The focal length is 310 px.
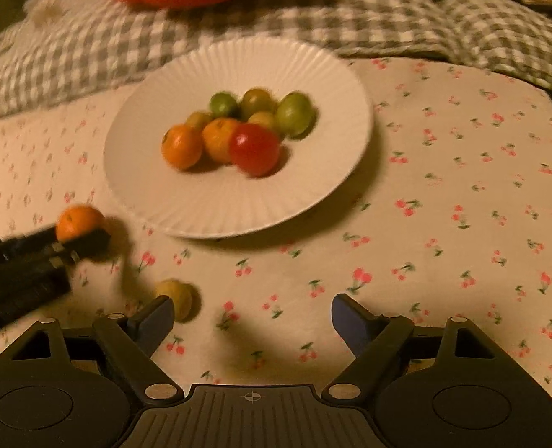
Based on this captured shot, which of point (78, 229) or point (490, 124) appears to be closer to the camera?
point (78, 229)

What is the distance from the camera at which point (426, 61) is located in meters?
0.260

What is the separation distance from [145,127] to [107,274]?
5.18 inches

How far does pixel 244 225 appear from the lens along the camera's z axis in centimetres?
18.4

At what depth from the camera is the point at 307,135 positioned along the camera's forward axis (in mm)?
234

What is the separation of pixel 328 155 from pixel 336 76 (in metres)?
0.081

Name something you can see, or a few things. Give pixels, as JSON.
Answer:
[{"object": "small yellowish fruit", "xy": [178, 297]}]

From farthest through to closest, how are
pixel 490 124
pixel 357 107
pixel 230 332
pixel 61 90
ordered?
pixel 61 90 → pixel 490 124 → pixel 357 107 → pixel 230 332

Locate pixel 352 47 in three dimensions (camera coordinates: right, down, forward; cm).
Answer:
(8.1, -18.0, 27.8)

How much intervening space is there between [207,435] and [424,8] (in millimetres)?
435

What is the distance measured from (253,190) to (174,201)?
0.184 feet

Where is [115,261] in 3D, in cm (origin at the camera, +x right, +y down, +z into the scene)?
(-12.7, 3.0, 22.3)

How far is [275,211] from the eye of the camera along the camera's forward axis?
0.188m

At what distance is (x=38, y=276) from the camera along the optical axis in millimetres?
129

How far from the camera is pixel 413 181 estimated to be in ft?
0.735

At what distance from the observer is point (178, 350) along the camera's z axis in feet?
0.616

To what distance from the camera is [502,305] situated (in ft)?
0.563

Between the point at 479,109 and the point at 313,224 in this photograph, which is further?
the point at 479,109
